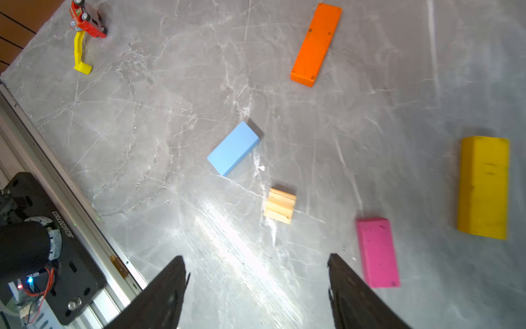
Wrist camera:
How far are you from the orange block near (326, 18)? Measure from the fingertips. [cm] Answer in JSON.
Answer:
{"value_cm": 24.8}
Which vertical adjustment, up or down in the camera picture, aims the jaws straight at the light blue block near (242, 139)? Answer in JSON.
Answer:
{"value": "up"}
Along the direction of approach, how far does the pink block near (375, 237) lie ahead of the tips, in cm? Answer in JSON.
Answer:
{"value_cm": 7.2}
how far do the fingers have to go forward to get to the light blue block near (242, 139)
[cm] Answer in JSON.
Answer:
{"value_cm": 13.8}
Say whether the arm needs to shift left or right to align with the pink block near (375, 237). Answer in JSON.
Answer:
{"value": "right"}
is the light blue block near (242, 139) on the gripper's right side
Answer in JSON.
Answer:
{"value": false}
